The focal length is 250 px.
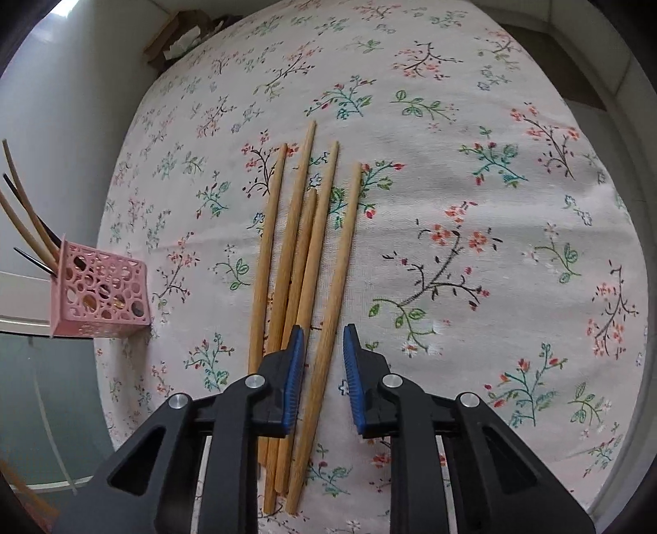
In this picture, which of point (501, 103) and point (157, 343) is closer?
point (501, 103)

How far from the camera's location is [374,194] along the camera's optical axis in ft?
0.447

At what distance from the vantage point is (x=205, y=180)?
19.0 centimetres

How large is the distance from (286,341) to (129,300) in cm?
16.4

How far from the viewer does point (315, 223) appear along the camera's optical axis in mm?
143

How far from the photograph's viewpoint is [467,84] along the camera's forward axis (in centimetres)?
11.8

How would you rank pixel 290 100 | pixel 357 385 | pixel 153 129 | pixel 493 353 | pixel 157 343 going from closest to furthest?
pixel 357 385, pixel 493 353, pixel 290 100, pixel 157 343, pixel 153 129

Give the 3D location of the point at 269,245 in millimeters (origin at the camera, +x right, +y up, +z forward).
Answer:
(-34, 17, 156)

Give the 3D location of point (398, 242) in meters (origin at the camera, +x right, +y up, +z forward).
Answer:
(0.039, 0.015, 0.127)

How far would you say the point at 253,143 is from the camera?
176 mm

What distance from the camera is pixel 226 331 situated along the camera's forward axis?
0.161m

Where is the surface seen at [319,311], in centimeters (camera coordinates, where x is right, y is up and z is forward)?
(-0.2, -2.1, 13.9)

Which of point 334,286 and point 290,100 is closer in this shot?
point 334,286

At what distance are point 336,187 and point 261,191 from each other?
0.055 metres

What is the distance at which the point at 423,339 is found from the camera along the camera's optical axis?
116 millimetres

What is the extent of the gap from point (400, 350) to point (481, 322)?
0.143 ft

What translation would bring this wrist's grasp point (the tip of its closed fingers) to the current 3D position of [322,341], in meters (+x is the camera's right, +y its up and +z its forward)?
(-0.002, 0.000, 0.003)

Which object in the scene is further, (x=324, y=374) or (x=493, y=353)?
(x=324, y=374)

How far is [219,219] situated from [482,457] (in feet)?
0.658

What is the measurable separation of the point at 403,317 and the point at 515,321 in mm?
60

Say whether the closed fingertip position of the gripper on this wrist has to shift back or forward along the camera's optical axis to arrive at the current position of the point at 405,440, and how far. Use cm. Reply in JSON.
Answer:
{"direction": "back", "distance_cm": 7.7}

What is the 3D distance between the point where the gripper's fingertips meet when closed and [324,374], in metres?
0.019

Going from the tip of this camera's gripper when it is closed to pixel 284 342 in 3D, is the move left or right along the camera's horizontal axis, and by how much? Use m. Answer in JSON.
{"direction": "left", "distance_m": 0.024}

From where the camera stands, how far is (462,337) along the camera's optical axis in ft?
0.354

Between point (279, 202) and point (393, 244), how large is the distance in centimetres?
7.9

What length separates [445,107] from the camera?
12.4 centimetres

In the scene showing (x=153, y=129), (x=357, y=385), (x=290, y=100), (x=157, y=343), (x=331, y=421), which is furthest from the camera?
(x=153, y=129)
